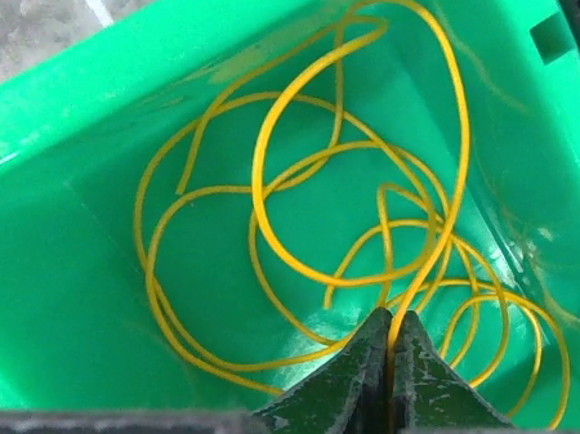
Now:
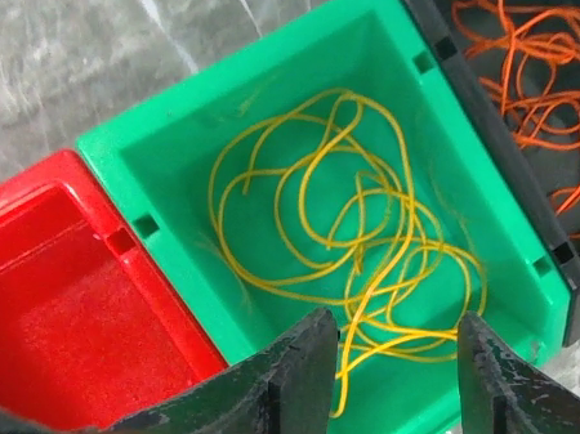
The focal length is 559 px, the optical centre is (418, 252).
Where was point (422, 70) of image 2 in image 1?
[547, 52]
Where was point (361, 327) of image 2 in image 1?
hidden
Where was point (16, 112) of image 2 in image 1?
out of view
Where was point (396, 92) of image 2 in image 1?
[470, 75]
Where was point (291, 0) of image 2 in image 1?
out of view
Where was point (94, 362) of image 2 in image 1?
out of view
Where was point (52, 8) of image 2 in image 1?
out of view
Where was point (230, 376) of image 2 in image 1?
on the gripper
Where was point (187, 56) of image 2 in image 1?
out of view
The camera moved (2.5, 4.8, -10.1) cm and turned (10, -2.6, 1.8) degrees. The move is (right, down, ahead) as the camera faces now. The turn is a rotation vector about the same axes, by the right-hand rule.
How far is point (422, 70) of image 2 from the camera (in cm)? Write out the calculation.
In image 1: (547, 52)
Lens distortion: small
With the camera's turn undone = (547, 52) rotated by (-10, 2.6, -1.8) degrees = (563, 151)
Disparity in x = 563 − 422 = 141 px
Pixels from centre = 563 − 418 = 145 px
Depth = (focal length × move right − pixels from centre × move ahead) ÷ disparity = (559 × 2.5 − 145 × (-10.1)) ÷ 141 = (1397.5 − (-1464.5)) ÷ 141 = 2862 ÷ 141 = 20.3 cm
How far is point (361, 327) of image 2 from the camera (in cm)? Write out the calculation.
In image 1: hidden, so can't triangulate
Estimated depth ≈ 27.8 cm
